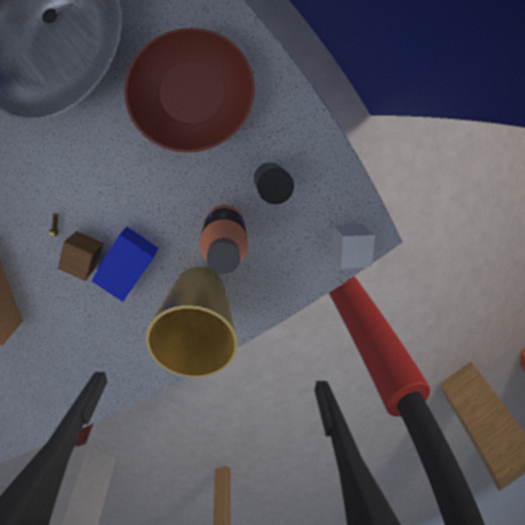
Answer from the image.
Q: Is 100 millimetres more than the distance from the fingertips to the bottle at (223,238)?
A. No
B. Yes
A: A
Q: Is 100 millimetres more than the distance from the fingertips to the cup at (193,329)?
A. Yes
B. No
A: B
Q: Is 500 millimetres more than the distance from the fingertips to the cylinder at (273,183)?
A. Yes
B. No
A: A
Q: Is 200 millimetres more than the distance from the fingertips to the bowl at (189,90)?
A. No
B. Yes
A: A
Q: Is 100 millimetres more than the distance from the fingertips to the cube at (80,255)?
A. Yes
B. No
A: B
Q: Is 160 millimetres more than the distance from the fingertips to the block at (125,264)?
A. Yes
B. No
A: B
